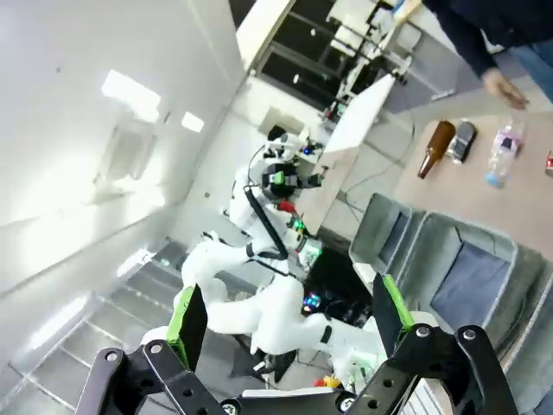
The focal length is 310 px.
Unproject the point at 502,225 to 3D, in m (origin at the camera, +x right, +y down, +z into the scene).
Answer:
(0.513, 0.017, 0.566)

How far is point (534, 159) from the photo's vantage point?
507mm

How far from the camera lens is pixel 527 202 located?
499mm

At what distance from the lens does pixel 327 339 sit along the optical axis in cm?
89.9

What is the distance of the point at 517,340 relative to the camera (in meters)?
0.356

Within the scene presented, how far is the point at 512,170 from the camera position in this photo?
58.8 centimetres

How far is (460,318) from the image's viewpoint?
1.854 feet

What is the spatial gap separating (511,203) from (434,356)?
0.675 m

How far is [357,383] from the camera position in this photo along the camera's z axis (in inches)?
33.66

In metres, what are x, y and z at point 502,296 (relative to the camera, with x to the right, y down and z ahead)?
(0.330, 0.113, 0.353)

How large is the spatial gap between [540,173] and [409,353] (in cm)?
66.1

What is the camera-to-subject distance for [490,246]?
0.534 m

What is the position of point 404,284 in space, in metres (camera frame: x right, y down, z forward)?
(0.345, 0.171, 0.749)

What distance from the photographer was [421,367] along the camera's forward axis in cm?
8.6
